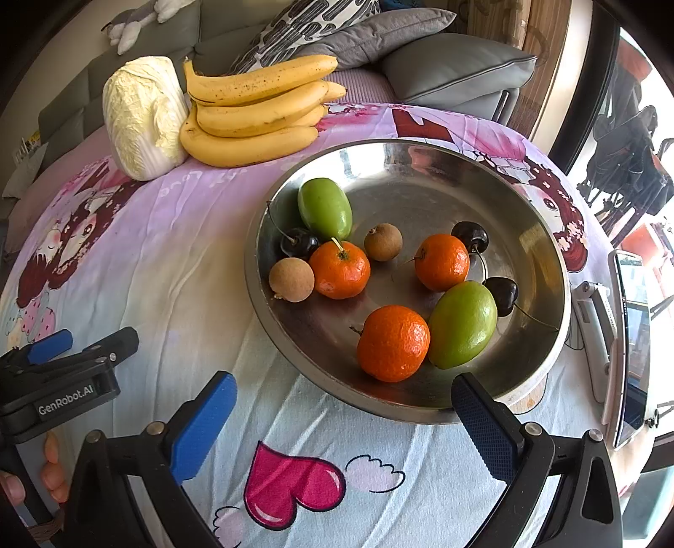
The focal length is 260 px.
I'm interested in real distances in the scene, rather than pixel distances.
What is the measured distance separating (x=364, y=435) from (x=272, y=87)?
328 millimetres

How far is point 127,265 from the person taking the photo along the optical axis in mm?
183

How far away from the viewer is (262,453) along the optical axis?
0.380 feet

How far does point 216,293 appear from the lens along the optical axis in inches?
6.58

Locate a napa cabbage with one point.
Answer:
(140, 118)

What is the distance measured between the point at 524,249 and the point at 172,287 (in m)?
0.29

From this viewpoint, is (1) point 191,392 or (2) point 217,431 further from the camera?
(1) point 191,392

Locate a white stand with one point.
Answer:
[597, 341]

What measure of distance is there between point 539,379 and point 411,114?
39.7 centimetres

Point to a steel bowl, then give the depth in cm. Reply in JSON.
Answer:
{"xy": [543, 235], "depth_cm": 16.2}

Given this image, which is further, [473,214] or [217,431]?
[473,214]

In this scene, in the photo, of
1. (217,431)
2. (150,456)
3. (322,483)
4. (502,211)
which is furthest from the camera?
(502,211)

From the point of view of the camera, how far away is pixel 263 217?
16.3cm

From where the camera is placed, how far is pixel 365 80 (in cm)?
40.9

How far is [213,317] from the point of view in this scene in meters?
0.16

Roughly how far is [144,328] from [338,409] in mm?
152

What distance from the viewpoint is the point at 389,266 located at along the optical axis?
18.0cm

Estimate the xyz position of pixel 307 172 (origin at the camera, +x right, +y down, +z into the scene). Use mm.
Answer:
(-28, -101, 192)

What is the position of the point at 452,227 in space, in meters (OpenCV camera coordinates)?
(0.094, -0.059, 0.200)

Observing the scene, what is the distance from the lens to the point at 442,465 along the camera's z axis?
0.366 ft
